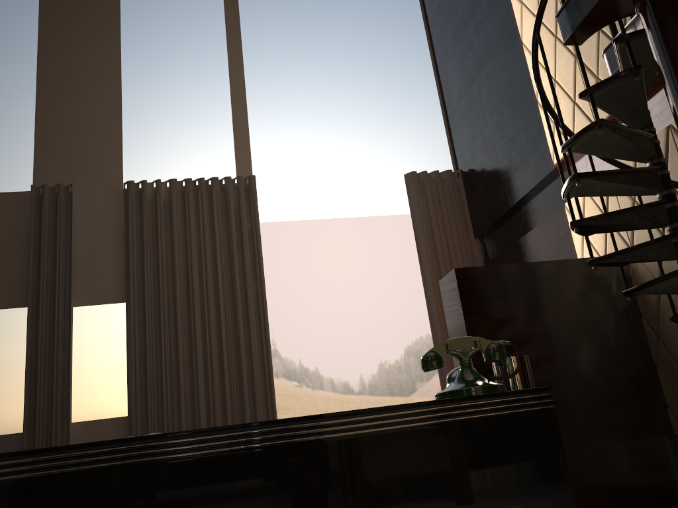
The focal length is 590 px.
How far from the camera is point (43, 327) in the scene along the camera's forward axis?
17.6ft

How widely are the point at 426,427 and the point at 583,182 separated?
2.10m

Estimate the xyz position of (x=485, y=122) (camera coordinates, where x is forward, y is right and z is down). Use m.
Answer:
(5.92, 1.48, -1.32)

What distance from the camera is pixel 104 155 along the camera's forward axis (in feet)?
20.0

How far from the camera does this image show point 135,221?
587cm

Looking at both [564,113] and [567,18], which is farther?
[564,113]

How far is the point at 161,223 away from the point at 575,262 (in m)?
3.89

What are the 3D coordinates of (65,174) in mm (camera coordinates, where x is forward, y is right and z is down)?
(5962, -2773, -810)

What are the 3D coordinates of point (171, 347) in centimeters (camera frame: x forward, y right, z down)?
(552, -158, 88)

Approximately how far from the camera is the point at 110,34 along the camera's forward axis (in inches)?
258

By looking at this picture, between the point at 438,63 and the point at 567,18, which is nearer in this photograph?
the point at 567,18

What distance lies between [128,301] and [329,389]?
2.28 m

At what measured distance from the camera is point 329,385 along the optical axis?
6337mm

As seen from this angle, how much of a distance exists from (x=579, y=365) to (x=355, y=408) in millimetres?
3107

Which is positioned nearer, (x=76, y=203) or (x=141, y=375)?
(x=141, y=375)

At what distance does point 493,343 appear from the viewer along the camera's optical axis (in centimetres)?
128

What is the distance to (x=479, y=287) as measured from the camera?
372 cm

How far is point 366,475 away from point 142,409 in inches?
187

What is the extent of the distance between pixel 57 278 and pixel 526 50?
4707 mm

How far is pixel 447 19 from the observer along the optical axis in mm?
6690

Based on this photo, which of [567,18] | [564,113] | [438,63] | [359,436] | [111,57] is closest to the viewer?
[359,436]

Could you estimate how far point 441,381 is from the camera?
5.92 meters

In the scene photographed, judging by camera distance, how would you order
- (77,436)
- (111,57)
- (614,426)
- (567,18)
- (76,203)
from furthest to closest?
(111,57) > (76,203) > (77,436) > (614,426) > (567,18)
